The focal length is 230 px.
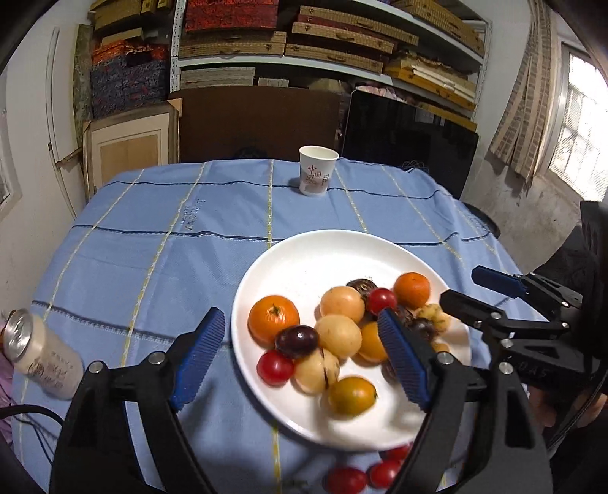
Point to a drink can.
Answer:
[39, 353]

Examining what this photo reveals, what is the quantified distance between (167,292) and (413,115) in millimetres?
1390

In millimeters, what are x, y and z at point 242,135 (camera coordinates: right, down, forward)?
(-297, -594, 1072)

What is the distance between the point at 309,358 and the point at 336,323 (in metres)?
0.036

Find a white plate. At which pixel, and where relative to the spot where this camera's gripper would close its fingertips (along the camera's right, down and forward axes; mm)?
(304, 262), offset (5, -21, 149)

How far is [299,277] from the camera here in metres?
0.268

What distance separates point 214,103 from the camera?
3.122ft

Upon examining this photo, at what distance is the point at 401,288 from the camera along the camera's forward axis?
0.802 feet

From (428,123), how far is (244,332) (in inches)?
57.25

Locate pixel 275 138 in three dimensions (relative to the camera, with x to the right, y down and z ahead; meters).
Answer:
(-0.130, -0.584, 1.119)

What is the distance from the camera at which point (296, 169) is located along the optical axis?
519 mm

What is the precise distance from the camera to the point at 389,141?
3.738ft

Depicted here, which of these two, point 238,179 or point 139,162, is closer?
point 238,179

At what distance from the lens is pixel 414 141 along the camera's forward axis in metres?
1.146

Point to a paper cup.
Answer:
[317,175]

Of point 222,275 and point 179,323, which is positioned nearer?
point 179,323

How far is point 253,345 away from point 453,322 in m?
0.226

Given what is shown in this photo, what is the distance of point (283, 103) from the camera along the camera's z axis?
101.8 centimetres

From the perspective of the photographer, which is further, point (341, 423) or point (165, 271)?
point (165, 271)

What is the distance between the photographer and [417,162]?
4.045ft
